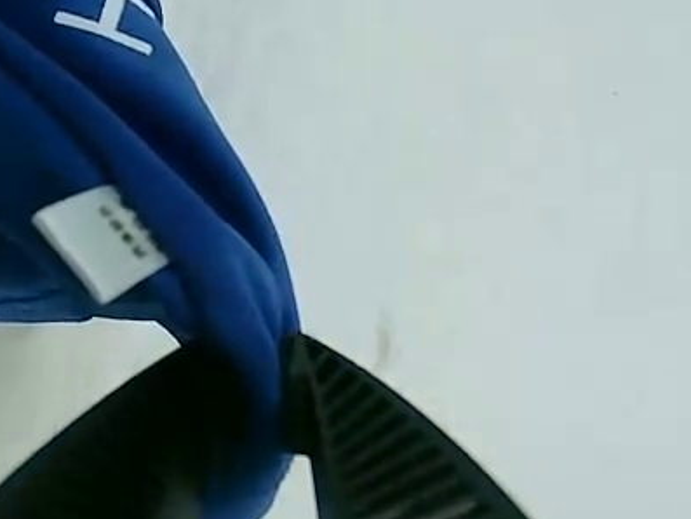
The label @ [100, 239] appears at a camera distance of 12.0 cm.
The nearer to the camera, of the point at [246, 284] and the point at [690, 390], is the point at [246, 284].
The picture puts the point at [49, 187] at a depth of 12.0 cm.
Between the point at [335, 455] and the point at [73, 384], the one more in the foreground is the point at [335, 455].
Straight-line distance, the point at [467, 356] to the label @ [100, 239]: 18.1 cm.
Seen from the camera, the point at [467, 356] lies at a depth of 27.7 cm.
